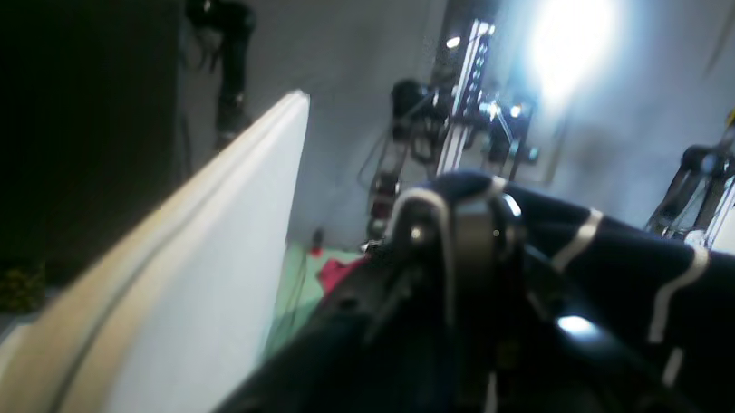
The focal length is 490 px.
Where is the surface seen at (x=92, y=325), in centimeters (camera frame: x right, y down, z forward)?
(-8.8, 4.0, 17.8)

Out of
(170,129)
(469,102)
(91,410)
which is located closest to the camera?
(91,410)

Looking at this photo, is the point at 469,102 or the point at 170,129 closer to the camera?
the point at 170,129

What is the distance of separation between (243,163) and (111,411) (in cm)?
21.1

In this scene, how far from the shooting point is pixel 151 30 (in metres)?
0.793

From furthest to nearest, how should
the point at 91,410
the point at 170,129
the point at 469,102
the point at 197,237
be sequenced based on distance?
the point at 469,102
the point at 170,129
the point at 197,237
the point at 91,410

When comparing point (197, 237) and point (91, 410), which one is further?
point (197, 237)

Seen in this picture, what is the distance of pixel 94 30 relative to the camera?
0.775 metres

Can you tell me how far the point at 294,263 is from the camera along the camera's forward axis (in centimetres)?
131.6

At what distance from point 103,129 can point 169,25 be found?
0.181m

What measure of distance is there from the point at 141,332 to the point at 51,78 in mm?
718

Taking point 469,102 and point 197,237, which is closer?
point 197,237

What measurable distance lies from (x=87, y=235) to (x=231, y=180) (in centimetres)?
64.0

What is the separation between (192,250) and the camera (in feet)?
0.797

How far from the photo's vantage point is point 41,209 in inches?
32.69

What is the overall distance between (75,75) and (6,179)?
0.591 ft

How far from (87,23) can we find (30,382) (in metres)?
0.724

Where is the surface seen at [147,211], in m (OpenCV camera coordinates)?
(-0.344, 0.012, 0.872)

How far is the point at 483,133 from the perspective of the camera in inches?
57.52

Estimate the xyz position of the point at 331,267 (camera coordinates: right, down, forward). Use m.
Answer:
(-0.088, 0.161, 1.312)

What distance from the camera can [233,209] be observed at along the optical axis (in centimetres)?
31.7

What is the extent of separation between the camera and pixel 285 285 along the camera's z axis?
1191mm

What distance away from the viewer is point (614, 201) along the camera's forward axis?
2.482 meters
